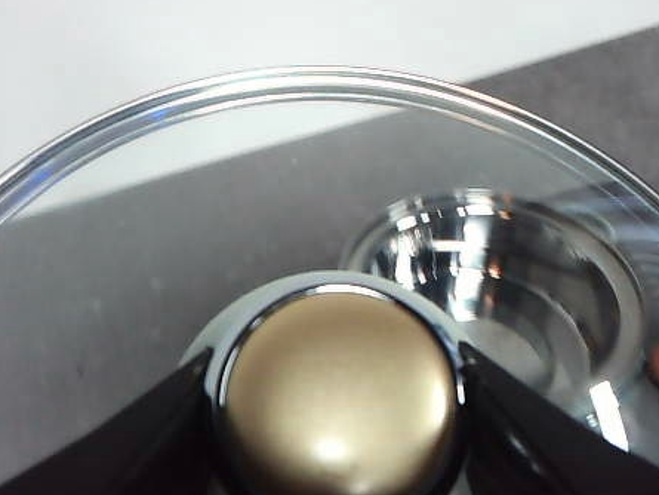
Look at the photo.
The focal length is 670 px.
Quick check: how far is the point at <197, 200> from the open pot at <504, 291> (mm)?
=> roughly 393 millimeters
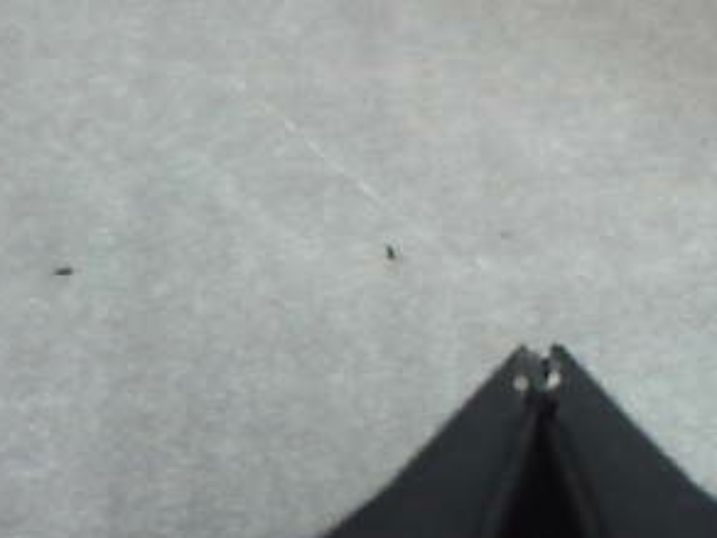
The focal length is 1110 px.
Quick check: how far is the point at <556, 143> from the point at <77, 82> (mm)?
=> roughly 128 millimeters
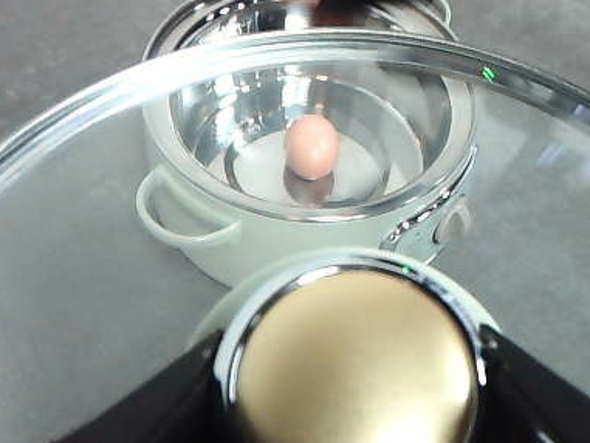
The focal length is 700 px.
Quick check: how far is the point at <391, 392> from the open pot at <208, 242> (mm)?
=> roughly 373 millimeters
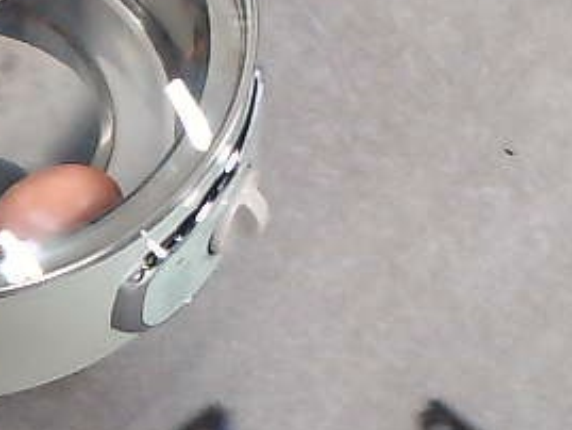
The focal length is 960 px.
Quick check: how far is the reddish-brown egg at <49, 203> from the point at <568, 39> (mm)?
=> roughly 344 millimeters
